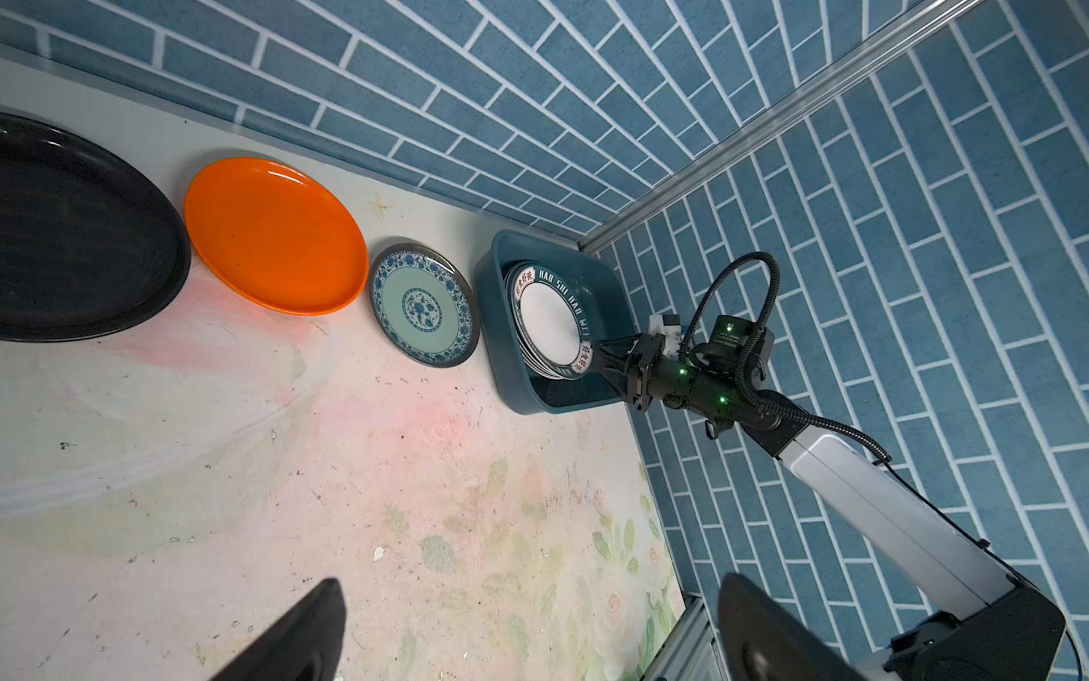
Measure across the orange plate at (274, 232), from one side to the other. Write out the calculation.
True size ≈ 13.6 cm
Opposite edges: (236, 290), (317, 182)
Size in pixels = sqrt((317 - 236)^2 + (290 - 182)^2) = 135 px
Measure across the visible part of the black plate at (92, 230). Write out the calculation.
True size ≈ 13.7 cm
Opposite edges: (95, 144), (95, 336)
Size in pixels = 336 - 144 = 192 px
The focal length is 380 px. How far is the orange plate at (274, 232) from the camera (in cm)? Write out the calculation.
Distance = focal length * true size / size in pixels = 380 * 13.6 / 135 = 38.3 cm
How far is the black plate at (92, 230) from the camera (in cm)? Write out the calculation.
Distance = focal length * true size / size in pixels = 380 * 13.7 / 192 = 27.1 cm
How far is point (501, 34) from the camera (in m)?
0.383
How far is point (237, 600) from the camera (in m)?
0.278
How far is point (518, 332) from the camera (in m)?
0.522
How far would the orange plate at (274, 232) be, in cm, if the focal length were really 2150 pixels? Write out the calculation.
Distance = focal length * true size / size in pixels = 2150 * 13.6 / 135 = 216.6 cm
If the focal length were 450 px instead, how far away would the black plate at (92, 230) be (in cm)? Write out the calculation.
Distance = focal length * true size / size in pixels = 450 * 13.7 / 192 = 32.1 cm
